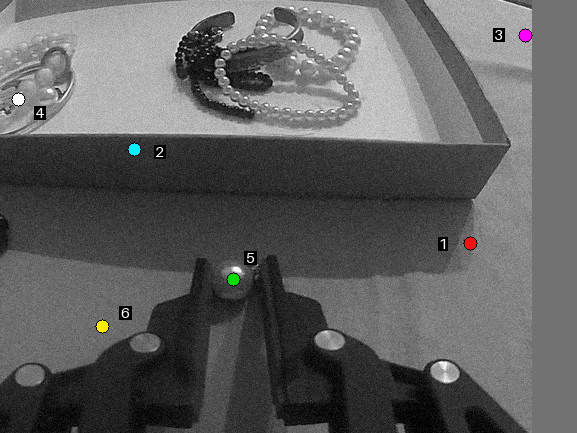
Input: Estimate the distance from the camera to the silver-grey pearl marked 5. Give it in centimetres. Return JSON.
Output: {"estimate_cm": 12.0}
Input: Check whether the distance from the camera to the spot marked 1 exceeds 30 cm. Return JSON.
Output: {"estimate": false}
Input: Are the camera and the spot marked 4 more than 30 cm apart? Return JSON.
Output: {"estimate": false}
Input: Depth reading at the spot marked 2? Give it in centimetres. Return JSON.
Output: {"estimate_cm": 12.4}
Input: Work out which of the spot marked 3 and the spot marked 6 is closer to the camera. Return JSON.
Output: {"estimate": "spot marked 6"}
